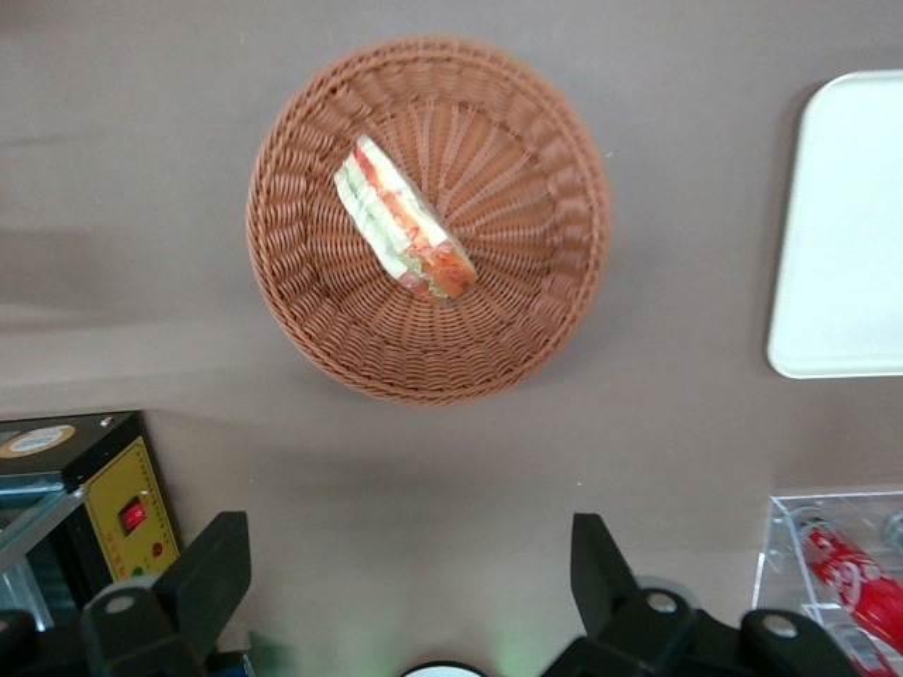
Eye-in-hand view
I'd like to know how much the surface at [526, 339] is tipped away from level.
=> approximately 56°
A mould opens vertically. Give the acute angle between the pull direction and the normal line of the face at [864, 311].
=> approximately 1°
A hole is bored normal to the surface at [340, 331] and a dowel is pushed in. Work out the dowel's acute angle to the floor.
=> approximately 29°
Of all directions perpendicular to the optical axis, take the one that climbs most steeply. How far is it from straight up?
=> approximately 72°
